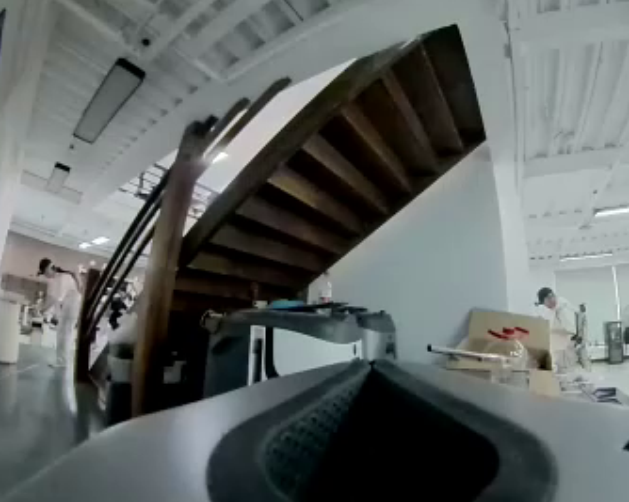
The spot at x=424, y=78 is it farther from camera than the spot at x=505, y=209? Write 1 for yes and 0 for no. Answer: 0
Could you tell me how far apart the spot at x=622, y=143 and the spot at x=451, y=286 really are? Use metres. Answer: Somewhere around 2.27 metres.
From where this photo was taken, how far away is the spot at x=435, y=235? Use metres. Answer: Its depth is about 2.10 metres.
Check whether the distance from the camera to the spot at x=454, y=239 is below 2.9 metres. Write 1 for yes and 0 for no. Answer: 1
